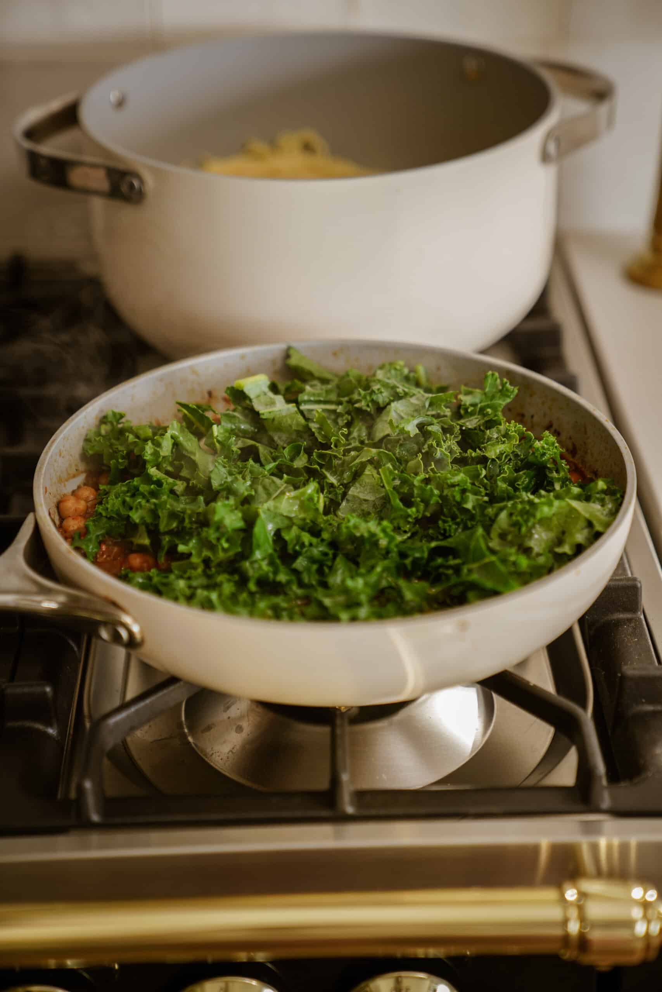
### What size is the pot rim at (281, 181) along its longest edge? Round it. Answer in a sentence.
At its longest, the pot rim at (281, 181) measures roughly 27 cm.

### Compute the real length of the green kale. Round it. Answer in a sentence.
Judging from the image, the green kale is about 24 cm long.

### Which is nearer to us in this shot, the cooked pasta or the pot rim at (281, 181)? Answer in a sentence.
The cooked pasta and the pot rim at (281, 181) differ in depth, and the closer of them is the pot rim.

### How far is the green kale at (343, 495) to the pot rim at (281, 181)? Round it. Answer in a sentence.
A straight line from the green kale at (343, 495) to the pot rim at (281, 181) would be 18 cm long.

